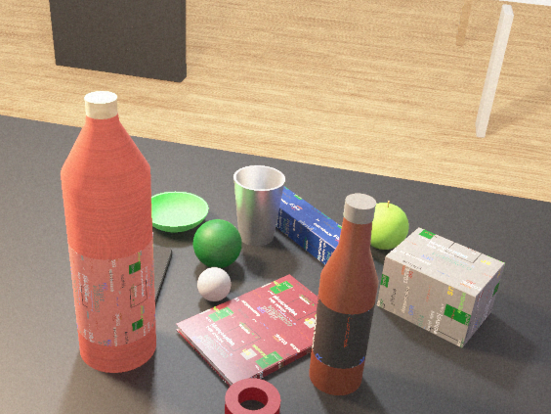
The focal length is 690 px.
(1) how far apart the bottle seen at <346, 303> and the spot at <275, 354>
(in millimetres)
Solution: 143
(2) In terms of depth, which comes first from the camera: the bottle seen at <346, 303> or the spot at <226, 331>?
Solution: bottle seen at <346, 303>
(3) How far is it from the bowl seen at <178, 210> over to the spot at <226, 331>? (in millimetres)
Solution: 289
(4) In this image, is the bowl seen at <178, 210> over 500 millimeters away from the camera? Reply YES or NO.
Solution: YES
